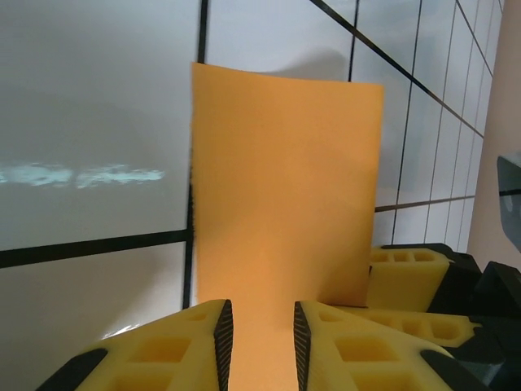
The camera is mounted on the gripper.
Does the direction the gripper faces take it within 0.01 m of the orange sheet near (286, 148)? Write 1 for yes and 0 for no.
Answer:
0
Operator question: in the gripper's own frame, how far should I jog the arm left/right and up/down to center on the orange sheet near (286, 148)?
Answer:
right 0.010 m, up 0.030 m
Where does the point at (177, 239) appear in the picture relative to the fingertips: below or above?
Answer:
above
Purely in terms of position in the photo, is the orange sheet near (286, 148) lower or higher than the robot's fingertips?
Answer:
higher
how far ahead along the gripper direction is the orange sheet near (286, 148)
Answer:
approx. 0.063 m
